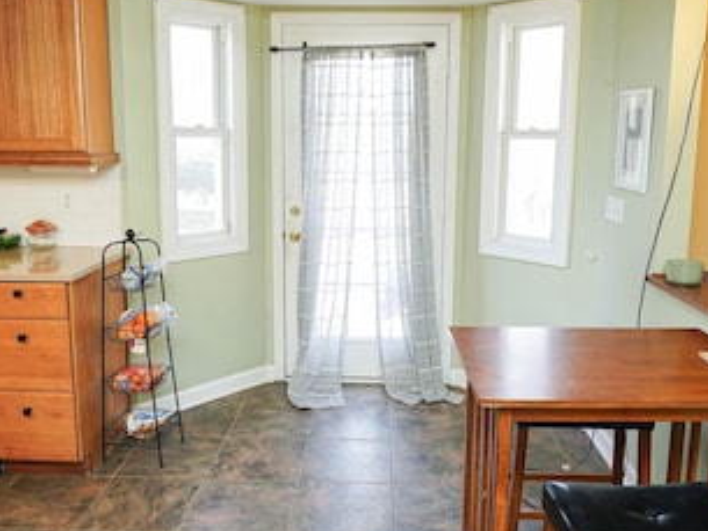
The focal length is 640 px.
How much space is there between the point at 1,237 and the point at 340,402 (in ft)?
6.24

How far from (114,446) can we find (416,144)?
212cm

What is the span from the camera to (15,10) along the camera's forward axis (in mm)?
2709

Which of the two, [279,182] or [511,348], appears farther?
[279,182]

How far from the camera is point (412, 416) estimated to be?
342 cm

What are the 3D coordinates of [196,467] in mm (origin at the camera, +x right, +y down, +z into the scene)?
(-703, 900, 2922)

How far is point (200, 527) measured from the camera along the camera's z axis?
249 cm

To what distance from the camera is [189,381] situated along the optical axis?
348 cm

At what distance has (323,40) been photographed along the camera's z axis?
341 cm

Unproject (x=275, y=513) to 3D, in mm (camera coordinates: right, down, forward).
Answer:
(-308, 977, 2579)

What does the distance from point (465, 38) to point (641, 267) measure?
1.56 m

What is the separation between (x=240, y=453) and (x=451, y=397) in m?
1.23

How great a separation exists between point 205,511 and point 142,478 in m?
0.41

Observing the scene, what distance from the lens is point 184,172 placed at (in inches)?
132

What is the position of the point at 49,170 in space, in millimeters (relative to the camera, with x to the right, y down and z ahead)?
(-1498, -475, 3178)

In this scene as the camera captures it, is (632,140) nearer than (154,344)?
Yes

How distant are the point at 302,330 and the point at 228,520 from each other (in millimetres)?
1237

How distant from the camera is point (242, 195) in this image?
138 inches

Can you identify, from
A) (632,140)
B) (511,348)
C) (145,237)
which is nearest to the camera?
(511,348)

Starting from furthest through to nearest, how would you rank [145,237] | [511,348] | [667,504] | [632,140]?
[145,237]
[632,140]
[511,348]
[667,504]

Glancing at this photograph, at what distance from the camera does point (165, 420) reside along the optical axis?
10.8ft

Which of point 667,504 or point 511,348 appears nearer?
point 667,504

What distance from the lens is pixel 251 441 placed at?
3152mm
